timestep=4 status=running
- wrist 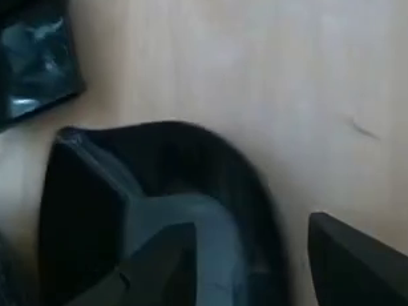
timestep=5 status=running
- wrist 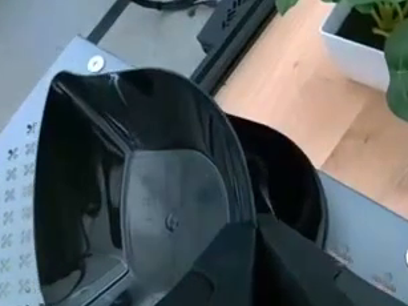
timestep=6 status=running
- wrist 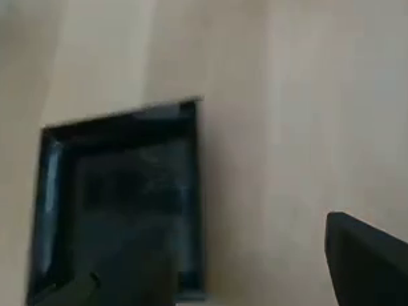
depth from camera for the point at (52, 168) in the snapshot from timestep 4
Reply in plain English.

15.6 cm from the camera.

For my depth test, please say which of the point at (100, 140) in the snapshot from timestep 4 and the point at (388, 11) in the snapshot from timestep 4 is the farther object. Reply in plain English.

That's the point at (100, 140) in the snapshot from timestep 4.

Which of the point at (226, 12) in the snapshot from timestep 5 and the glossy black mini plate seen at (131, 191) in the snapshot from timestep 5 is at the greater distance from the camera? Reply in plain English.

My answer is the point at (226, 12) in the snapshot from timestep 5.

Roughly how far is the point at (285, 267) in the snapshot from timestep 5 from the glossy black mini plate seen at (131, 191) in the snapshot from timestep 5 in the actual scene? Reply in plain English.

Close to 7.9 cm.

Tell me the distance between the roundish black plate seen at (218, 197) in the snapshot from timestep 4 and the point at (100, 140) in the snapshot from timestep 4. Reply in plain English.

Best guess: 4.6 cm.

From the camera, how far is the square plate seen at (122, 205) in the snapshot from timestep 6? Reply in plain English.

15.2 cm from the camera.

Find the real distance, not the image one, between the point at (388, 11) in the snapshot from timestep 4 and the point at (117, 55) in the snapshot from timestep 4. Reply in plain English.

I'd say 9.7 cm.

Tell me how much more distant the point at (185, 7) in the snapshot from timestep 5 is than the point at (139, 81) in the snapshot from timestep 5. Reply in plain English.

Roughly 143.1 cm.

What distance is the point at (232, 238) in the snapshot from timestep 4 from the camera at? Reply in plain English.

13.1 cm or so.

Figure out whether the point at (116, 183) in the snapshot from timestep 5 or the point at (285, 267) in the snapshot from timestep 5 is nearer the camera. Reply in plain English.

The point at (285, 267) in the snapshot from timestep 5 is nearer the lens.

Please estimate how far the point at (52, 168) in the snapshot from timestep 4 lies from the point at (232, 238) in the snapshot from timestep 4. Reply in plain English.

Roughly 7.1 cm in a straight line.

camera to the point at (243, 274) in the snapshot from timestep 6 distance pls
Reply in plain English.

Approximately 13.6 cm.

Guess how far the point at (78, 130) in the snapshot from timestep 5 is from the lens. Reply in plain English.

It's about 15.1 cm away.

